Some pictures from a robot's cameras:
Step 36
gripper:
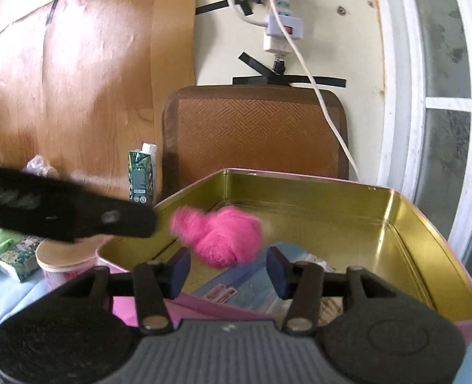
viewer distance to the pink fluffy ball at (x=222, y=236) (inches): 10
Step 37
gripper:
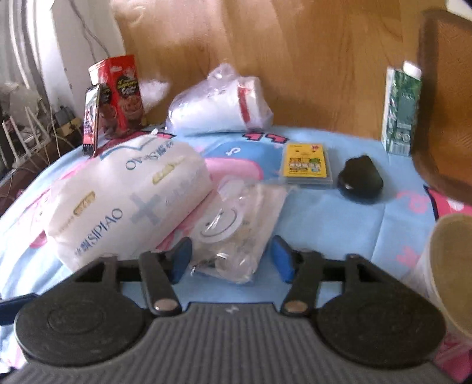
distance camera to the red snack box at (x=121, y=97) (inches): 16
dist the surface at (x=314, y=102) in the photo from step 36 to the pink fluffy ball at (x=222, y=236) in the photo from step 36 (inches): 13
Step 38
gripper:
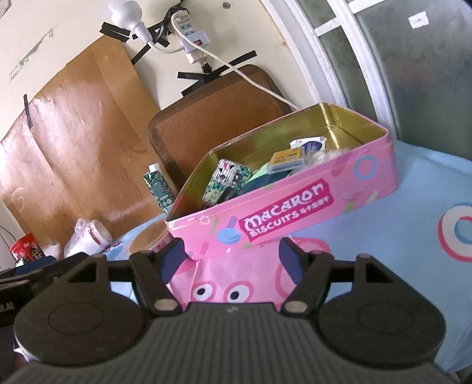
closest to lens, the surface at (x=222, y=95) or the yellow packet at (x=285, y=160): yellow packet at (x=285, y=160)
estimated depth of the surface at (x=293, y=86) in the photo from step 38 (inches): 22
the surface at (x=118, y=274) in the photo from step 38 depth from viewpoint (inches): 3
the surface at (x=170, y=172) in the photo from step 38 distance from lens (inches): 23
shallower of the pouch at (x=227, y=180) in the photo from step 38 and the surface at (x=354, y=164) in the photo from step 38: surface at (x=354, y=164) in the photo from step 38
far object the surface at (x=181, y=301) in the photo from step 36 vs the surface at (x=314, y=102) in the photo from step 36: surface at (x=314, y=102) in the photo from step 36
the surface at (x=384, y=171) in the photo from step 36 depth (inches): 18
